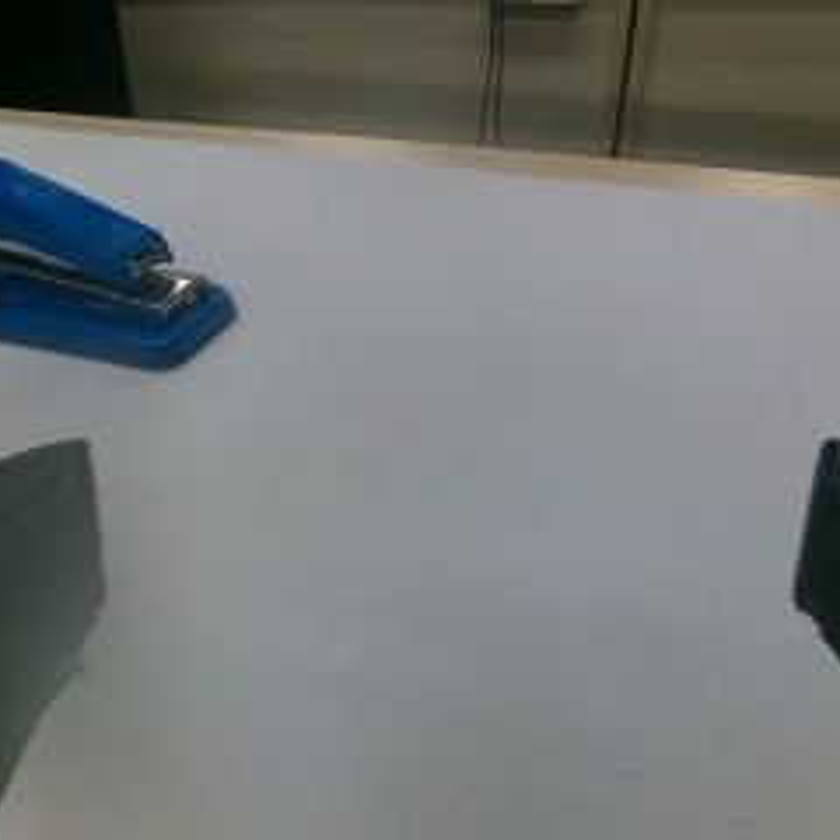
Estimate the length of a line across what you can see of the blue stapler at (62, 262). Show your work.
True span ≈ 5.8 cm
Edge pixels: (45, 349), (76, 194)
Span in pixels = √((76 − 45)² + (349 − 194)²) = 158 px
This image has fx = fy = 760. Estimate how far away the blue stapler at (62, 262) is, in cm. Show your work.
Distance from the camera = focal length × true span / span in pixels = 760 × 5.8 / 158 = 27.9 cm
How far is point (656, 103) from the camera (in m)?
1.363
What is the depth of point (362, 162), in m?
0.433
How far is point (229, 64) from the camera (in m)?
1.529
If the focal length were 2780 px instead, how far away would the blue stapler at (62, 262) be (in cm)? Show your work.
Distance from the camera = focal length × true span / span in pixels = 2780 × 5.8 / 158 = 102.1 cm
